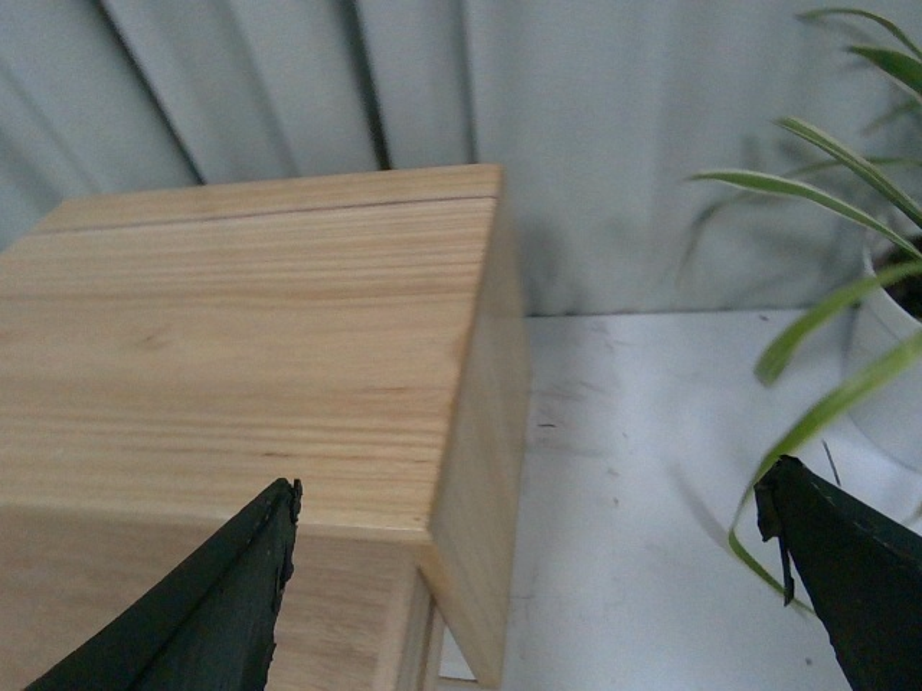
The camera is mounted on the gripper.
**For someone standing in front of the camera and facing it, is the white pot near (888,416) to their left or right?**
Left

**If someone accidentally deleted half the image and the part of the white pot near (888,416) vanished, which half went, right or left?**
Right

